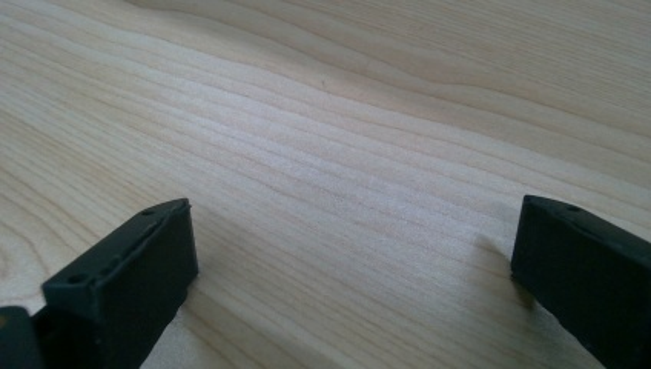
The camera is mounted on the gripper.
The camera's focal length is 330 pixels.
### Which is at less depth: point column 576, row 212 or point column 28, row 62?
Point column 576, row 212

### Which is at less depth: the desk at pixel column 346, row 116 or point column 556, row 309?
Point column 556, row 309

### Which is at less depth: point column 490, row 234 or point column 413, row 99?
Point column 490, row 234

### What's the camera's distance to point column 131, row 117?
Approx. 122 mm

### What's the range from the camera to point column 298, row 51?
Approx. 137 mm

### Roughly how far is the desk at pixel column 346, row 116 from point column 413, row 99 in the actual scene?
Approx. 27 mm

### Measure how far point column 28, row 62 and point column 131, row 117 are from each other.
Approx. 56 mm

